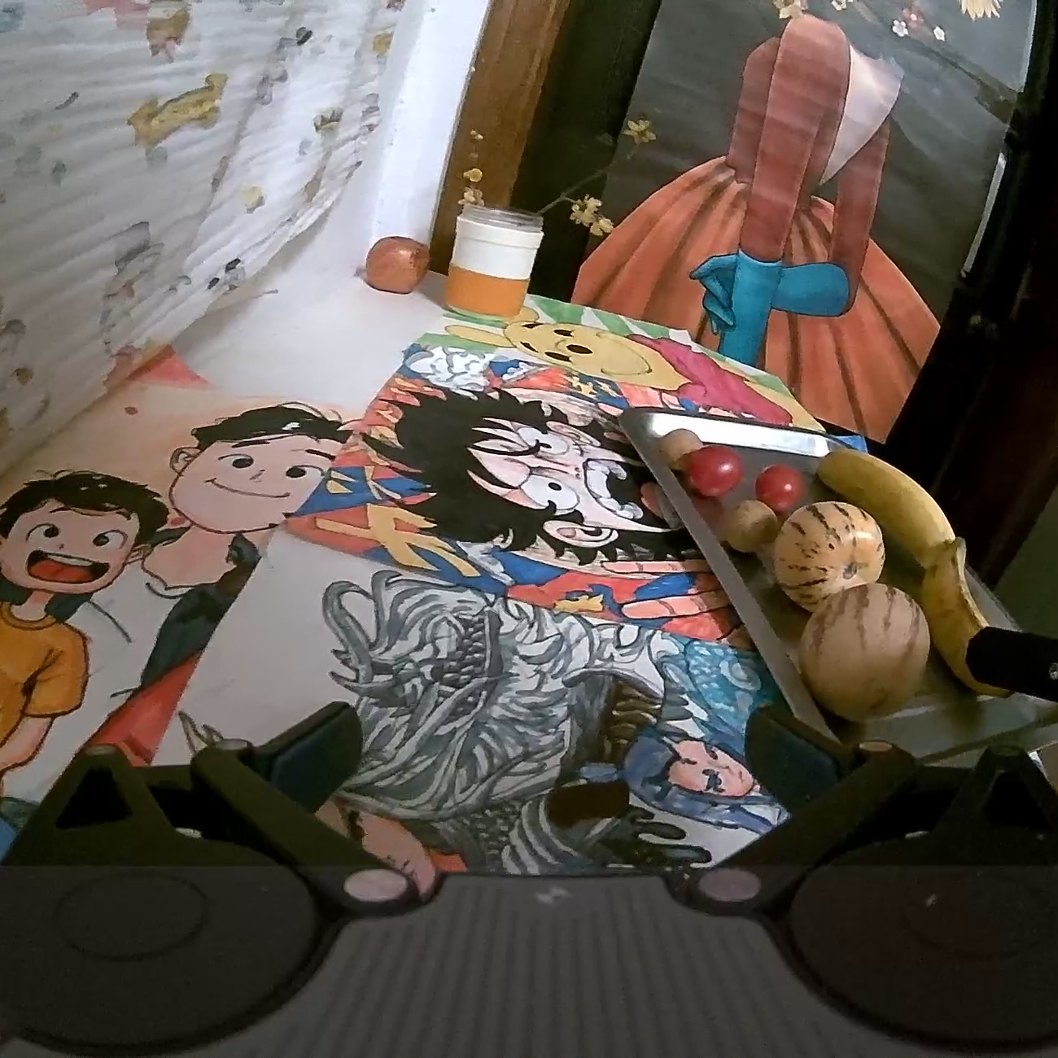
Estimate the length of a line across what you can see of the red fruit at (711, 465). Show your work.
Real size: about 2.9 cm
Opposite edges: (705, 447), (723, 494)
Apparent size = sqrt((723 - 705)^2 + (494 - 447)^2) = 50 px
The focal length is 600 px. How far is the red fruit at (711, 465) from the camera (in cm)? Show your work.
Depth = focal length * real size / apparent size = 600 * 2.9 / 50 = 34.8 cm
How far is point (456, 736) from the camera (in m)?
0.17
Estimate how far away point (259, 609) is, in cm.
18.4
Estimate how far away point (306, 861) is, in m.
0.06
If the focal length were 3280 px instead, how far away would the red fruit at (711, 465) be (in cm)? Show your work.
Depth = focal length * real size / apparent size = 3280 * 2.9 / 50 = 190.2 cm
